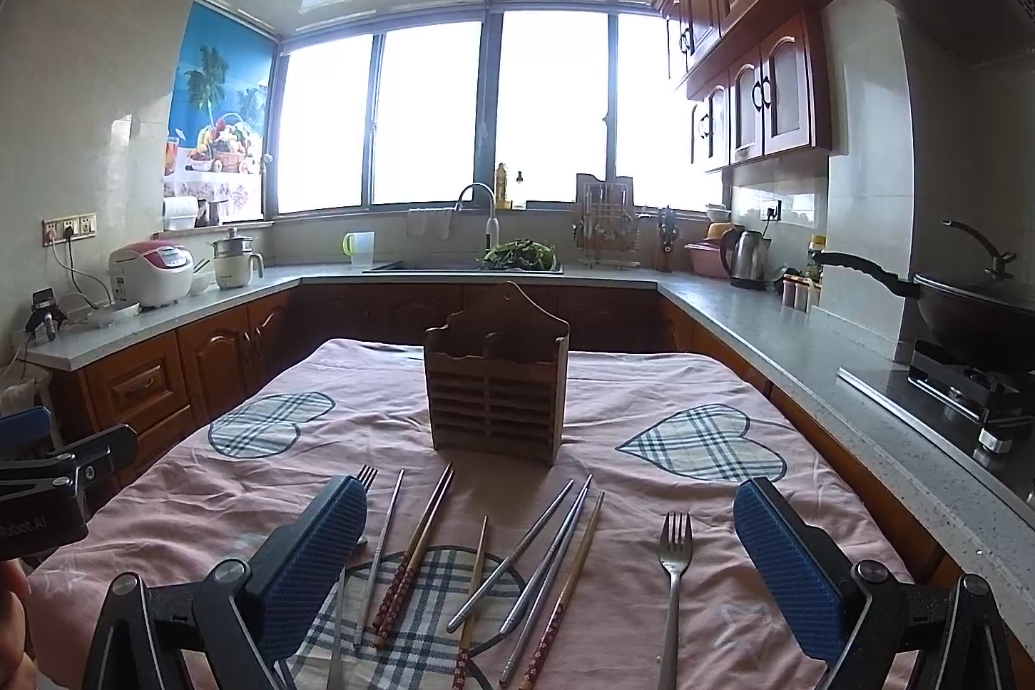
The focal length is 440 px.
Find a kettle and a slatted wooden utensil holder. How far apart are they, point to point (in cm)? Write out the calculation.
Kettle: at (751, 245), depth: about 151.1 cm
Slatted wooden utensil holder: at (497, 361), depth: about 44.2 cm
Gap in the image plane: about 91.6 cm
Depth gap = 151.1 - 44.2 = 106.9 cm
Distance = sqrt(gap in the image plane^2 + depth gap^2) = sqrt(91.6^2 + 106.9^2) = 140.8 cm
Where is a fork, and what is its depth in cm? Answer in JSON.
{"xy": [675, 545], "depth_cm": 32.8}
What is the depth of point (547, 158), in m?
2.139
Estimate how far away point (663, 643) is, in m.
0.236
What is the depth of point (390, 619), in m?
0.247
